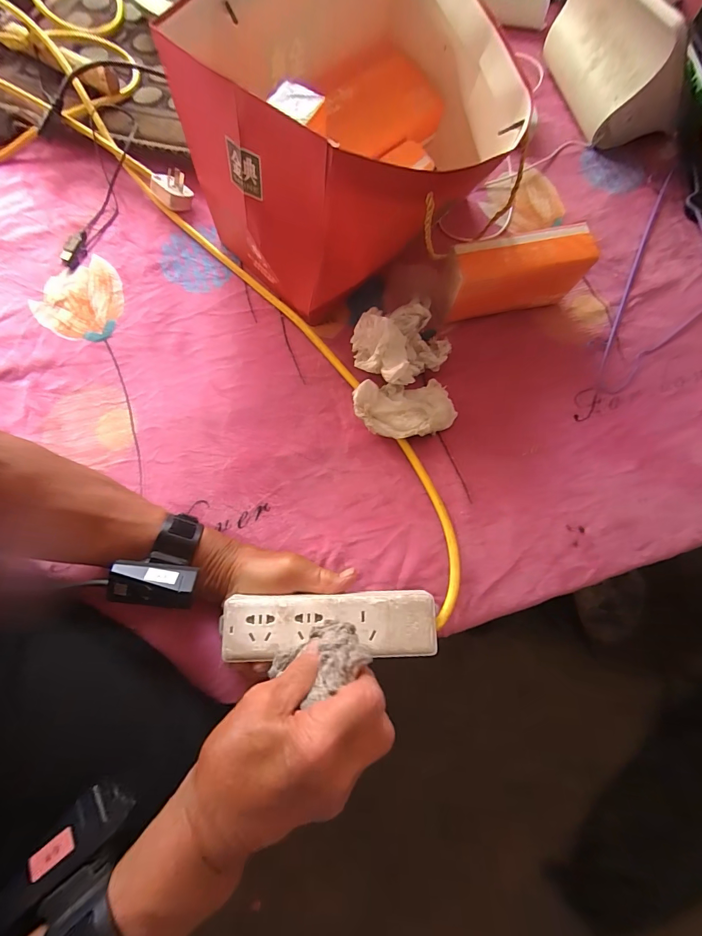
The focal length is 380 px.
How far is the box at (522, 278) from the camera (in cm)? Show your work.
Opposite edges: (456, 283), (598, 258)
Physical span ≈ 17.0 cm
Span in the image = √((598 − 456)² + (283 − 258)²) = 144 px
Distance from the camera = focal length × physical span / span in the image = 380 × 17.0 / 144 = 44.9 cm
